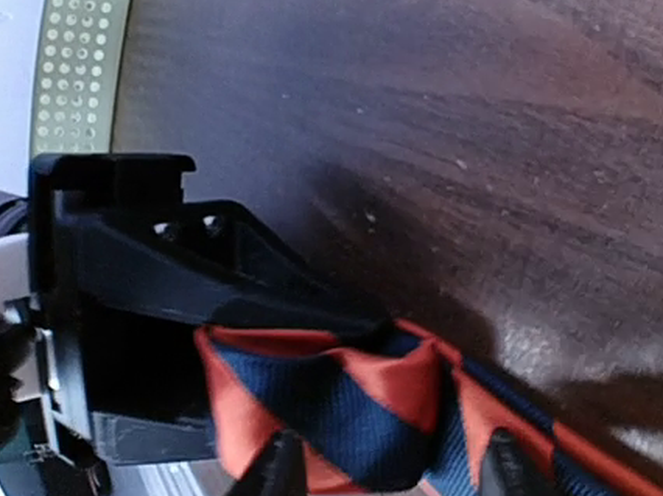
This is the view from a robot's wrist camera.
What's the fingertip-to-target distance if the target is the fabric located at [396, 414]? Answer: Approximately 0.5 inches.
